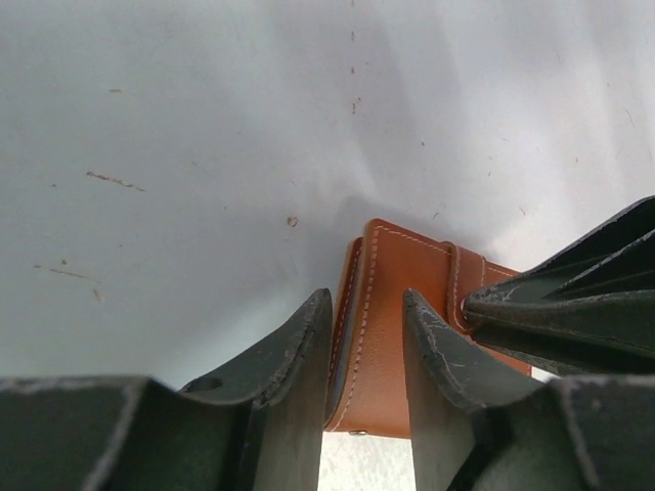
Compute the depth of the surface at (540,170) in camera coordinates.
(A) 37.0 inches (B) 19.1 inches (C) 71.6 inches (D) 9.9 inches

D

Compute the depth of the surface at (229,285) in camera coordinates.
(A) 3.7 inches (B) 5.9 inches

B

Compute the depth of the surface at (453,280) in camera coordinates.
(A) 6.6 inches (B) 10.3 inches

A

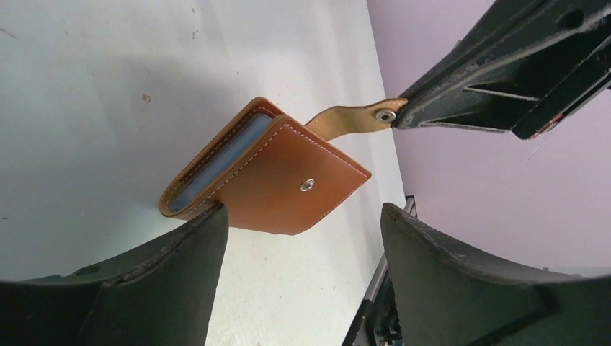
Compute the depth of the surface at (36,61) in camera coordinates.
(A) 4.5 inches (B) 9.4 inches

A

Compute the depth of the surface at (427,113) in camera coordinates.
(A) 6.1 inches (B) 8.5 inches (C) 11.9 inches (D) 4.3 inches

A

Compute the depth of the surface at (331,267) in camera coordinates.
(A) 5.5 inches (B) 25.7 inches (C) 11.9 inches

C

